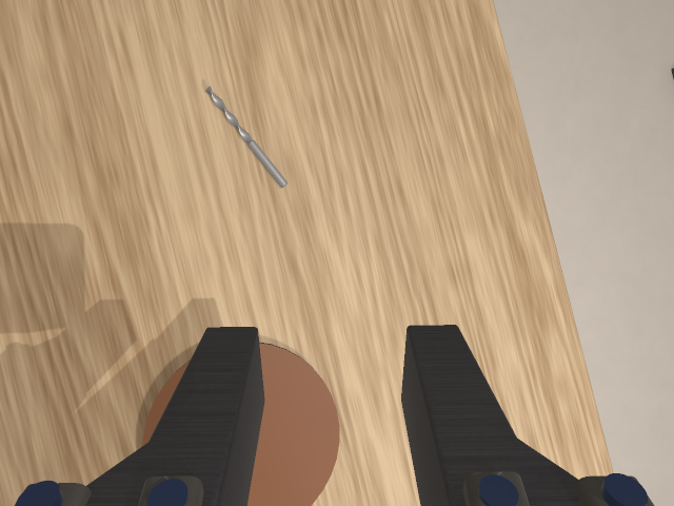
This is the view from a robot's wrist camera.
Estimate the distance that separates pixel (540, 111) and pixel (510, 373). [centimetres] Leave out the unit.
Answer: 117.8
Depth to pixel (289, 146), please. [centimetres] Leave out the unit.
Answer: 26.0
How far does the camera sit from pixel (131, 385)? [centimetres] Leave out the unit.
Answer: 23.8
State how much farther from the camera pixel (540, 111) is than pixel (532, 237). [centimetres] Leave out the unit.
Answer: 98.2
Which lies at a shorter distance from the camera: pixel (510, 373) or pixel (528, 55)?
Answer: pixel (510, 373)
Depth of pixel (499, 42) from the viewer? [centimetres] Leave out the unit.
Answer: 28.9
